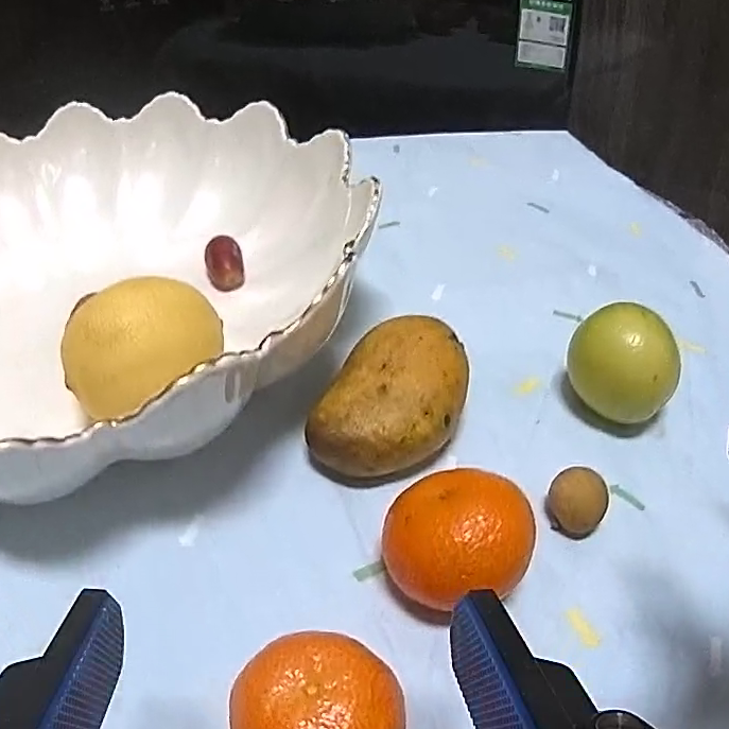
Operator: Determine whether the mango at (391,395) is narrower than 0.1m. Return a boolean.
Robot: True
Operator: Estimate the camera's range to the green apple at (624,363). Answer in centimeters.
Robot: ~22.2cm
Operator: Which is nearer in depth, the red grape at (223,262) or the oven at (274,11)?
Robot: The red grape
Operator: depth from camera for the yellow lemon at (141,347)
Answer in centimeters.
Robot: ~21.4cm
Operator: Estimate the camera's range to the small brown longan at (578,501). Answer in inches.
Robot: ~8.1in
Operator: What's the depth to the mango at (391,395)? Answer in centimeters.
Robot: ~22.4cm
